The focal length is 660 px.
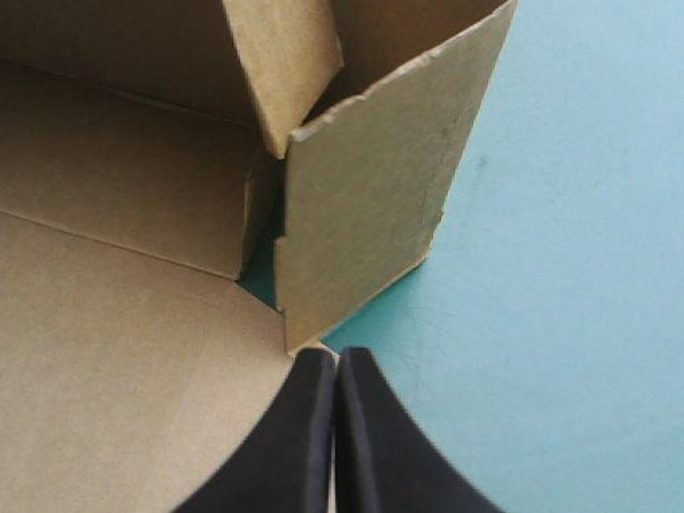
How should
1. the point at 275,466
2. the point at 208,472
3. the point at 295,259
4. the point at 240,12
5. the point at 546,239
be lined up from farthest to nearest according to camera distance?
the point at 546,239
the point at 208,472
the point at 295,259
the point at 240,12
the point at 275,466

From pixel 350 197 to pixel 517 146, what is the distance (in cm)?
20.4

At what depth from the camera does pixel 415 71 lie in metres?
0.197

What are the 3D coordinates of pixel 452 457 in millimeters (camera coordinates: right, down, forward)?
(52, 94, 320)

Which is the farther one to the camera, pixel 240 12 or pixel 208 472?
pixel 208 472

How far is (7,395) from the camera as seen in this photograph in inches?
12.35

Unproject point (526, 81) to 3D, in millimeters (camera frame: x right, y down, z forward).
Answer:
(120, -114, 429)

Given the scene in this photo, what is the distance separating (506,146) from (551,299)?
0.331ft

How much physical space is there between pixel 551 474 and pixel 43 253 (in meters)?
0.276

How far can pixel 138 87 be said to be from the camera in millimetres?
387

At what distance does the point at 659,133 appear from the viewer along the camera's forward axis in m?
0.418

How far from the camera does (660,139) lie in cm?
41.5

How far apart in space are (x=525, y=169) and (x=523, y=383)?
131 mm

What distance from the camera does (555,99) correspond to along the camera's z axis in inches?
16.70

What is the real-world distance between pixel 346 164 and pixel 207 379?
6.18 inches

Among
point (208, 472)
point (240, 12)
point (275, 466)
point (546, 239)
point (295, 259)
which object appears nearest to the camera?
point (275, 466)

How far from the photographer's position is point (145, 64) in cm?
36.2

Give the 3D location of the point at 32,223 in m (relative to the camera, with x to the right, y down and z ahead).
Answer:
(-0.166, -0.018, 0.355)

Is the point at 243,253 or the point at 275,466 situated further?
the point at 243,253

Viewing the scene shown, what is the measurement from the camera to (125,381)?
0.321 m

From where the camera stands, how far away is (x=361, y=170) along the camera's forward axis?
22.5 centimetres

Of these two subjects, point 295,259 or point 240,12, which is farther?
point 295,259

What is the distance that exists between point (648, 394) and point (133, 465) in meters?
0.251
